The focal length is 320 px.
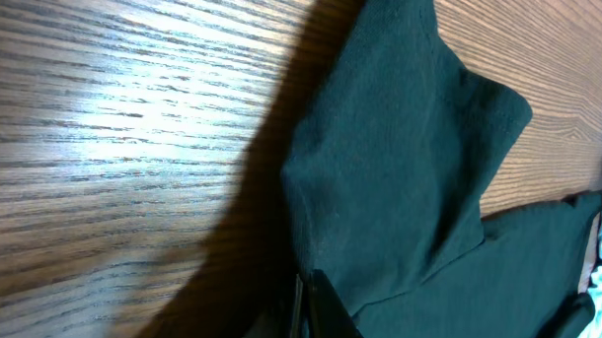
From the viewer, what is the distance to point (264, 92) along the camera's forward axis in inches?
4.47

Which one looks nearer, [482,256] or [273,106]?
[273,106]

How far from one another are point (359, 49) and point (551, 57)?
0.780 ft

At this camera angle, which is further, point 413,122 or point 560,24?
point 560,24

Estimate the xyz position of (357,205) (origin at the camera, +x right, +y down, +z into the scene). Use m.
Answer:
(0.026, 0.017, 0.150)

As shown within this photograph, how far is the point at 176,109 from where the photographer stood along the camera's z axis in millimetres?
97

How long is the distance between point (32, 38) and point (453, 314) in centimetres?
28.2

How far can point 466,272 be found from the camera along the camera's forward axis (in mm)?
244

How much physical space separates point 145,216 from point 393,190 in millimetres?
115

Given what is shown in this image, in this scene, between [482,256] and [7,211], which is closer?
[7,211]

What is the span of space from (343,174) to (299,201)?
27 millimetres

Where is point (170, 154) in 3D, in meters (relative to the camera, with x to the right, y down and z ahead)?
(-0.040, -0.005, 0.098)

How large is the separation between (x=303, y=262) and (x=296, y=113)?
58 mm

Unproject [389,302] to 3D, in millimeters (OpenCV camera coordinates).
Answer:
(52, 78, 187)

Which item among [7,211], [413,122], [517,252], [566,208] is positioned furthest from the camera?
[566,208]

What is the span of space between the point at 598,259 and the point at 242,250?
0.655 m

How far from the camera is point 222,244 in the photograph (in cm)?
11.4

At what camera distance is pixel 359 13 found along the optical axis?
12.6 cm

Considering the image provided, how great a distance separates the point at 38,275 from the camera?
8.4 centimetres

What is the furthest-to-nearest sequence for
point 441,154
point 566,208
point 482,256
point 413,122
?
point 566,208
point 482,256
point 441,154
point 413,122

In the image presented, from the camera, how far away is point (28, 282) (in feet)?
0.272

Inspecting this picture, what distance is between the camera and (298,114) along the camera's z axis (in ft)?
0.403

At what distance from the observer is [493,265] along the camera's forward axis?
0.273 m
